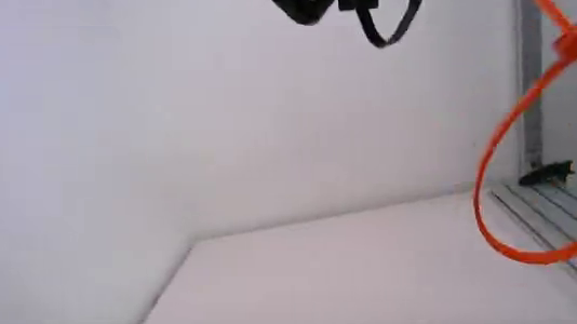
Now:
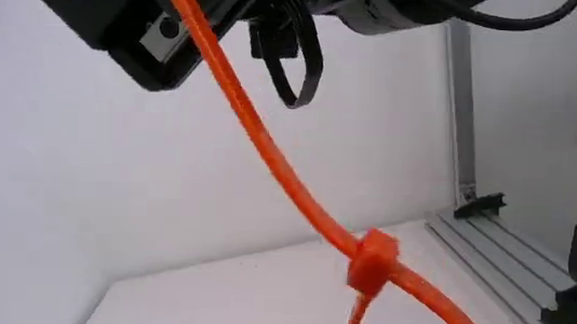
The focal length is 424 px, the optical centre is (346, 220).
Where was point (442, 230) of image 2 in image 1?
[507, 198]
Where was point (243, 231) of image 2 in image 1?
[312, 197]
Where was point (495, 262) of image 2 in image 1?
[560, 226]
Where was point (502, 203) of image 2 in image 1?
[570, 171]
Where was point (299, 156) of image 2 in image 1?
[367, 124]
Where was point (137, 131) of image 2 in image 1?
[219, 102]
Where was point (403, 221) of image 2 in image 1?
[467, 190]
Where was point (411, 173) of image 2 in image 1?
[476, 141]
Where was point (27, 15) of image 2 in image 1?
out of view
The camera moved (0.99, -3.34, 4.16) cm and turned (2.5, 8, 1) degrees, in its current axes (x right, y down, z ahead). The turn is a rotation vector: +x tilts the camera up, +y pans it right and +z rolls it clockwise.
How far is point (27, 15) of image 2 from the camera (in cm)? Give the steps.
Same point in image 1: out of view, so can't triangulate
Depth ≈ 69.9 cm
